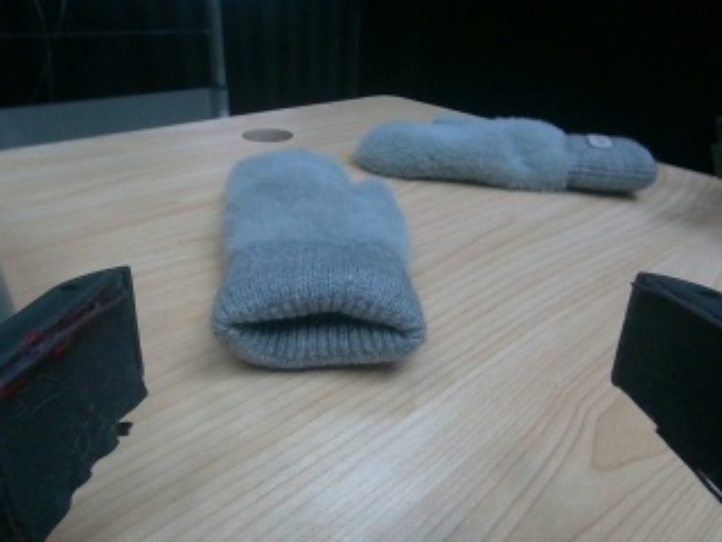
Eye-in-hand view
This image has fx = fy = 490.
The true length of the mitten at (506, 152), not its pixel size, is 21.8 centimetres.
